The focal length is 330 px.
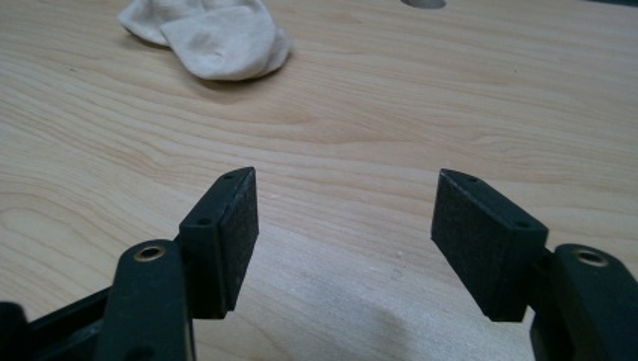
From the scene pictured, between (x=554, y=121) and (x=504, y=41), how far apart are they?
0.393ft

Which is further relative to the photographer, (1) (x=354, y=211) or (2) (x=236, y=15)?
(2) (x=236, y=15)

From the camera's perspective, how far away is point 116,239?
142mm

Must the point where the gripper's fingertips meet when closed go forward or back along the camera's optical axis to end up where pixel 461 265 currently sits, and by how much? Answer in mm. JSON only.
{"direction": "back", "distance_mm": 26}

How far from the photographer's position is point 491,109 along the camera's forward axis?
21.6 cm

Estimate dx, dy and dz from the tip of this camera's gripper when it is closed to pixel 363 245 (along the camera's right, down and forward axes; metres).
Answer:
(0.011, 0.022, 0.030)

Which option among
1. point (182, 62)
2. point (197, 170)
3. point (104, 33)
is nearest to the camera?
point (197, 170)

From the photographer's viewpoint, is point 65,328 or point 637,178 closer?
point 65,328

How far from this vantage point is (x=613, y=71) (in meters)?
0.256

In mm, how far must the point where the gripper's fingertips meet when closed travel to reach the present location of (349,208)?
45

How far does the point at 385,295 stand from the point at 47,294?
131mm

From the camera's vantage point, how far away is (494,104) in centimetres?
22.0

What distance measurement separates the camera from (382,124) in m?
0.202

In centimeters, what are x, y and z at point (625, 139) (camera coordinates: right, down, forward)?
(18.6, -2.5, 19.8)

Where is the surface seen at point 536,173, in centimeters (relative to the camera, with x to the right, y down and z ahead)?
(11.7, -0.3, 17.5)

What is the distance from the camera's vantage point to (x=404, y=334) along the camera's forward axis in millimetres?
117

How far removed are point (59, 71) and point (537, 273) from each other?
1.012ft

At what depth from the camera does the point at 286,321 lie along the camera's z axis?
120 mm

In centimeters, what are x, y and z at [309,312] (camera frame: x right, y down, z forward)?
(-0.3, 4.9, 12.2)

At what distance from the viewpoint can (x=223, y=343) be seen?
0.374ft

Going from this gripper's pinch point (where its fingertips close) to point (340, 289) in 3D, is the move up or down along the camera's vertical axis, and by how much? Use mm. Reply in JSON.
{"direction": "down", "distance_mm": 37}

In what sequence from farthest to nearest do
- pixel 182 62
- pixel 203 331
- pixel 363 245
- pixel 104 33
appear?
1. pixel 104 33
2. pixel 182 62
3. pixel 363 245
4. pixel 203 331

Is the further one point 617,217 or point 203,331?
point 617,217

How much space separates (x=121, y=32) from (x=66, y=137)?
0.148 meters

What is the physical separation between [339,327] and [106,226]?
0.112m

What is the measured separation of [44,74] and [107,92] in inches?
2.37

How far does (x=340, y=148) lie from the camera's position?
18.6cm
